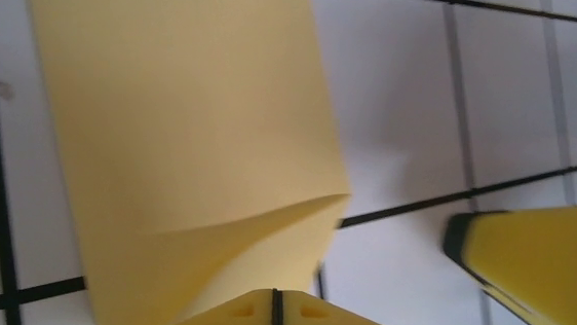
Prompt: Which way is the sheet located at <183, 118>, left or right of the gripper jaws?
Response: left

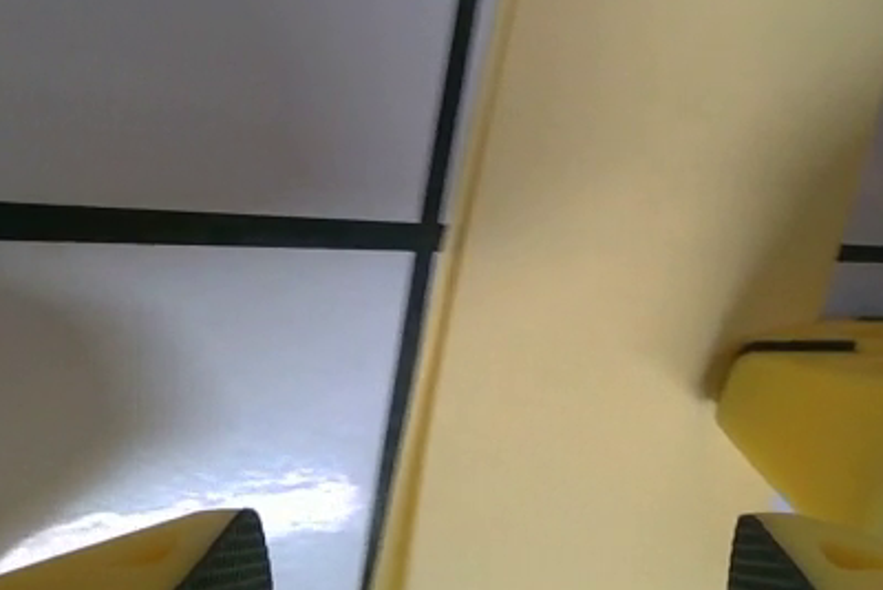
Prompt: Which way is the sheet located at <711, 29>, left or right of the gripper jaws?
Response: right

